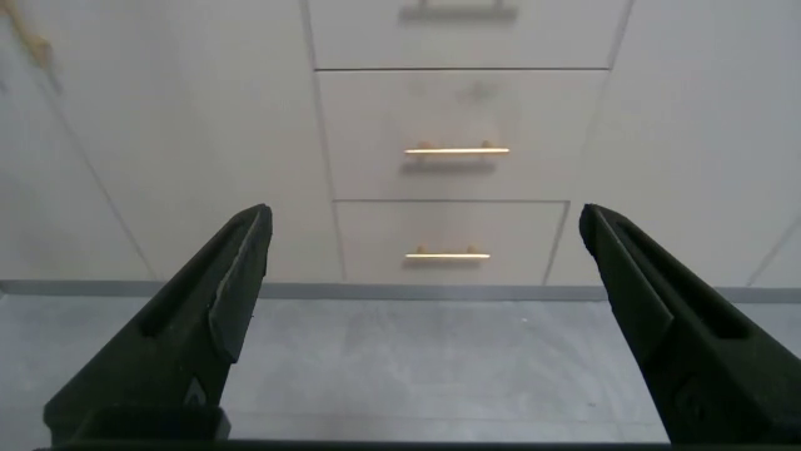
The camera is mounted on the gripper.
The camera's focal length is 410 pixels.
[request] What would the drawer at pixel (510,229) measure tip to tip? (Unit: millimetres) Number only.
[reply] 413
[request] Give the depth of the gold handle at pixel (38,45) relative to the camera. (Unit: millimetres) Number only.
[reply] 557
